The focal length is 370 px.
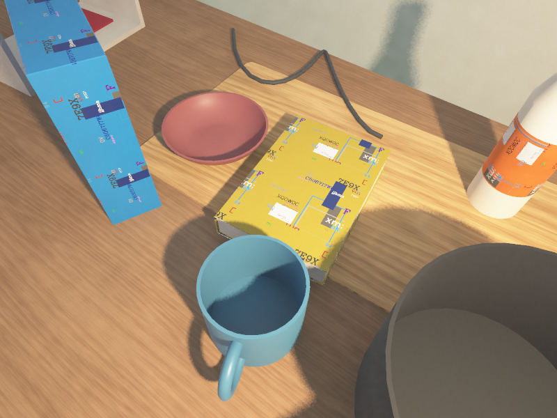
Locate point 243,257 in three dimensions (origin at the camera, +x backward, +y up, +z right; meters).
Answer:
(-0.346, -0.045, -0.033)

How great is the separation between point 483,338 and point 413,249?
4.14 inches

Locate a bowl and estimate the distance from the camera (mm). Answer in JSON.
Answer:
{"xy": [214, 127], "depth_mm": 507}

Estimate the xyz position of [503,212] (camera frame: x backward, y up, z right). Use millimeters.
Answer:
(-422, -4, 254)

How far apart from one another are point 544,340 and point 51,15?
509mm

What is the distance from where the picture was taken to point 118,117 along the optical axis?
325 mm

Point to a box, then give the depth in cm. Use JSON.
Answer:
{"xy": [83, 102], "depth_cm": 30.0}

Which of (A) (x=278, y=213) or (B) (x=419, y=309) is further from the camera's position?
(A) (x=278, y=213)

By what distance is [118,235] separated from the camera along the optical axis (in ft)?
1.344

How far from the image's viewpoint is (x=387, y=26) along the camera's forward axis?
2.951ft

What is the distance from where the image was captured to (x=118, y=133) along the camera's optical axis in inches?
13.25

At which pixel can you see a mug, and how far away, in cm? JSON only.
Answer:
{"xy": [252, 303], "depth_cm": 36.3}

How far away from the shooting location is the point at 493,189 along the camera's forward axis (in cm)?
40.9

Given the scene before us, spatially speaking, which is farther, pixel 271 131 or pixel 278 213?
pixel 271 131

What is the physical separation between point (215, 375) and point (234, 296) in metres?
0.073

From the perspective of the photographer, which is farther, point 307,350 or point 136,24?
point 136,24

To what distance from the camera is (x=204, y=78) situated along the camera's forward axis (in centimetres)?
58.5

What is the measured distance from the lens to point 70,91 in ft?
0.948

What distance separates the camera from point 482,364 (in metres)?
0.331

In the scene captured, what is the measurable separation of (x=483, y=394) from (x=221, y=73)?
1.751 feet

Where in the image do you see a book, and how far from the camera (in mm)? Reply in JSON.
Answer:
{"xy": [306, 193], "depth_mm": 409}
